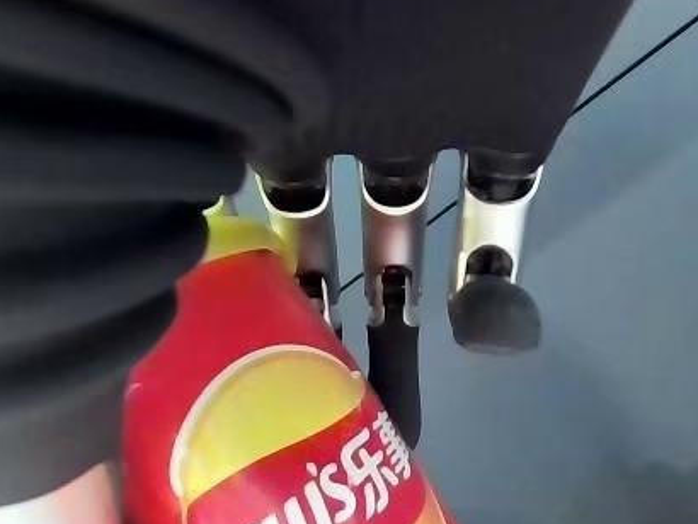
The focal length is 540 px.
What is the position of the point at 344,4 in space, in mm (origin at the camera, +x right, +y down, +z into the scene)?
(0, -26, 59)

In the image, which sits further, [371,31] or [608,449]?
[608,449]

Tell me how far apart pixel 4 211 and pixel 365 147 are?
0.054 meters

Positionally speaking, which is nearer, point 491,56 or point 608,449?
point 491,56

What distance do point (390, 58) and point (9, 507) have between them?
2.75 inches

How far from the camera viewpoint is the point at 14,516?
62mm

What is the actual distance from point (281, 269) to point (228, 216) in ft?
0.054

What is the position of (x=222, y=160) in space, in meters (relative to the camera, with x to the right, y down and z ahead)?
(-0.014, -0.011, 0.062)

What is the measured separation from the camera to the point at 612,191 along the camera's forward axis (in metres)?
0.251

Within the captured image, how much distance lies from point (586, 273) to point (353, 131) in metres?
0.209

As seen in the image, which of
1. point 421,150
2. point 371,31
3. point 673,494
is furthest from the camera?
point 673,494

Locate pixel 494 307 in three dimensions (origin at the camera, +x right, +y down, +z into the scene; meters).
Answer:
(0.036, 0.011, 0.130)

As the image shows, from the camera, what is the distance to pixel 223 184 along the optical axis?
6.4 centimetres

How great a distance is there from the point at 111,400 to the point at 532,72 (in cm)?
7.0

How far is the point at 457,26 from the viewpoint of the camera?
0.220 ft

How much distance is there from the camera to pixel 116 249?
0.184 ft

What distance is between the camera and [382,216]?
13.8 centimetres

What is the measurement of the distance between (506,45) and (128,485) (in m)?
0.084

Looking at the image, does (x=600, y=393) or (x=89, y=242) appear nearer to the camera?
(x=89, y=242)

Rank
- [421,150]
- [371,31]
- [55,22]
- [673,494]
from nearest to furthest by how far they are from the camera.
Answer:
[55,22] → [371,31] → [421,150] → [673,494]

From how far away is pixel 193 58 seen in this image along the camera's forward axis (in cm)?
5.4

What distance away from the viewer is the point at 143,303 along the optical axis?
2.46 inches

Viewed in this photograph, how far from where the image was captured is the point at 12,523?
0.062 meters
